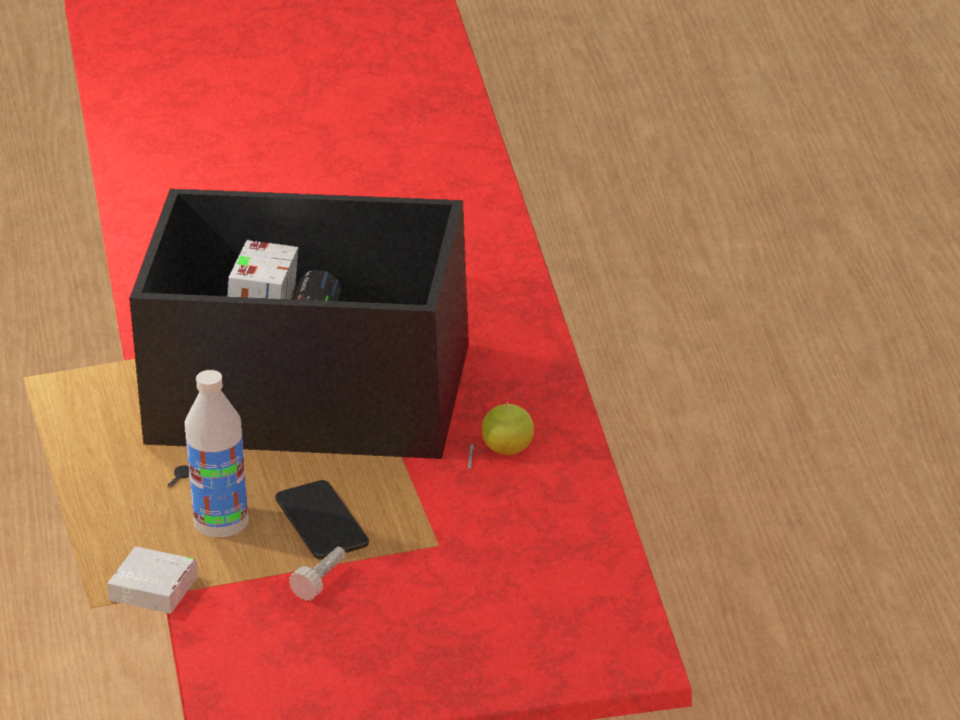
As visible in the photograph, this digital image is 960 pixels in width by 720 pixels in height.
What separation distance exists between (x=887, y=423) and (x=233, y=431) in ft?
6.28

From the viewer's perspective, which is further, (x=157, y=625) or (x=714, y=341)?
(x=714, y=341)

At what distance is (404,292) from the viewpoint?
16.579 ft

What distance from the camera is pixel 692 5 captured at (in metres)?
7.54

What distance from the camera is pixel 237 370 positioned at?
4.85 meters

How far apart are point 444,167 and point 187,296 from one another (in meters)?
0.76

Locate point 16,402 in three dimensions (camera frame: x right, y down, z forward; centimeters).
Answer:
(-76.6, 7.0, 648.0)

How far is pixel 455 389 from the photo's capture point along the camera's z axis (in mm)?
4986

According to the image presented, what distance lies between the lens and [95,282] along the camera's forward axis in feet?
22.24

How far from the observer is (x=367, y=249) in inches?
197.78

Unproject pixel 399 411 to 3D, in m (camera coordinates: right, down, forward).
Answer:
(-0.100, 0.064, 4.855)

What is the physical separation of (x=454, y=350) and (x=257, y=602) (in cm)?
48.6

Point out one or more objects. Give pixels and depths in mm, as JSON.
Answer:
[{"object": "phone", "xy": [321, 518], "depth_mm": 4776}, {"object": "bottle", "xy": [216, 461], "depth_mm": 4702}]

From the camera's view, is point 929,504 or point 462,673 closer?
point 462,673

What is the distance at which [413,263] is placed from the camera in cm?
502.7

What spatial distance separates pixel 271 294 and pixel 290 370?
10.3 cm

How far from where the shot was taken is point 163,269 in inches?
194.79

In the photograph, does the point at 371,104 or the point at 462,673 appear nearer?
the point at 462,673
